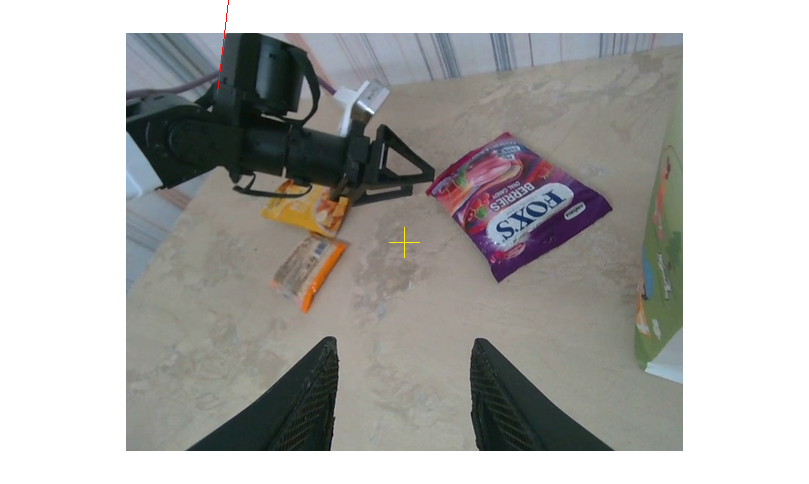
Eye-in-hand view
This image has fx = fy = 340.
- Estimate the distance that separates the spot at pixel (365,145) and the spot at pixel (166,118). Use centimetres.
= 16.7
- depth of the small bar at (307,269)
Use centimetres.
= 45.6
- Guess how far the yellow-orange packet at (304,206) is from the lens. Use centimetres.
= 51.5
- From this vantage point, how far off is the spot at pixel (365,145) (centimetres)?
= 34.6
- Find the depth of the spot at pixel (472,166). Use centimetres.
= 40.8
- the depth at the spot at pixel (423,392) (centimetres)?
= 33.1
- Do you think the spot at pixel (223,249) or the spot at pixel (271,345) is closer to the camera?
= spot at pixel (271,345)
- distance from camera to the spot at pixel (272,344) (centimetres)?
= 43.5
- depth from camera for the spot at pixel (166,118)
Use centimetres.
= 26.3
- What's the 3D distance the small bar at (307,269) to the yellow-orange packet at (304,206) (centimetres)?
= 11.0
